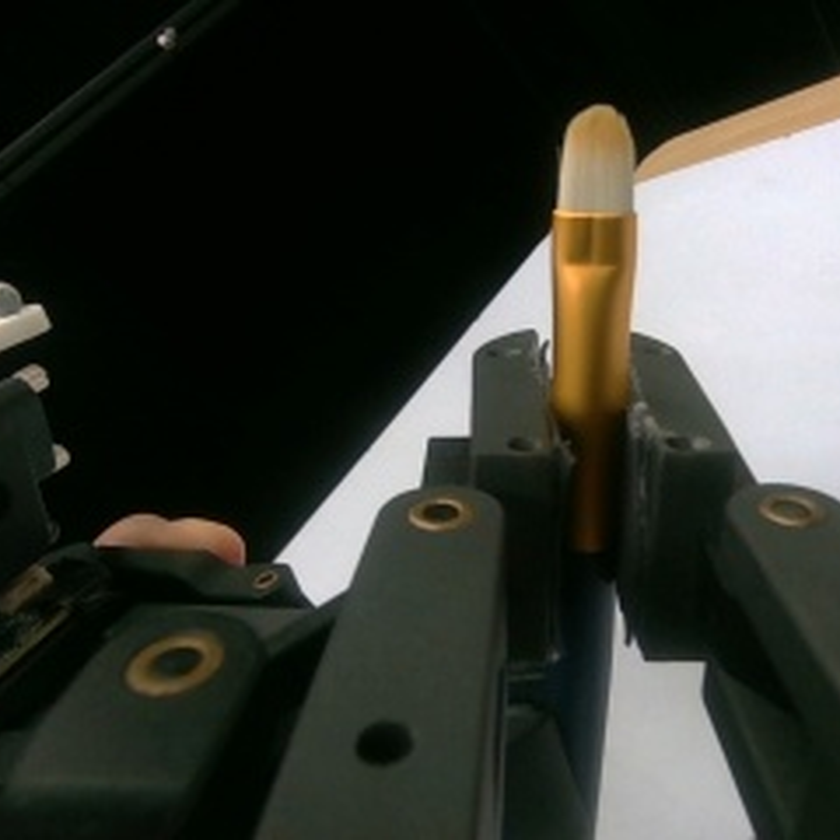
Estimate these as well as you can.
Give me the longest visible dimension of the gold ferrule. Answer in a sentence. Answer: The longest visible dimension of the gold ferrule is 43 mm.
